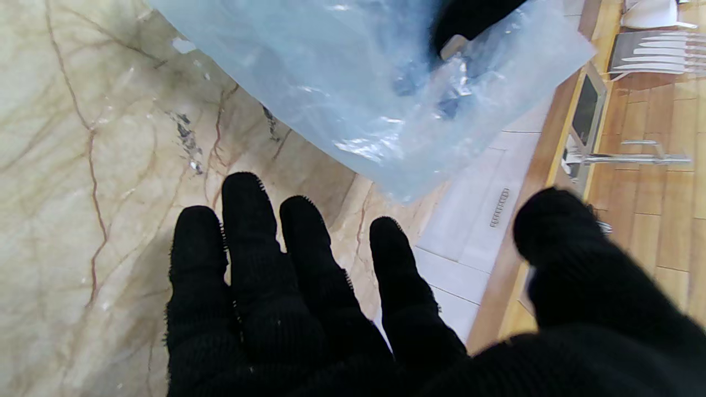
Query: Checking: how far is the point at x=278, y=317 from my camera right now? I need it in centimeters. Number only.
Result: 7.6
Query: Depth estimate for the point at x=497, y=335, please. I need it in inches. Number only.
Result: 15.0
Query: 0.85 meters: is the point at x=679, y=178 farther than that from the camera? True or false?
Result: false
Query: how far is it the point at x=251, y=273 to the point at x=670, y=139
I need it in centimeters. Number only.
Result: 61.6
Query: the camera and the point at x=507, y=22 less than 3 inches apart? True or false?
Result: false
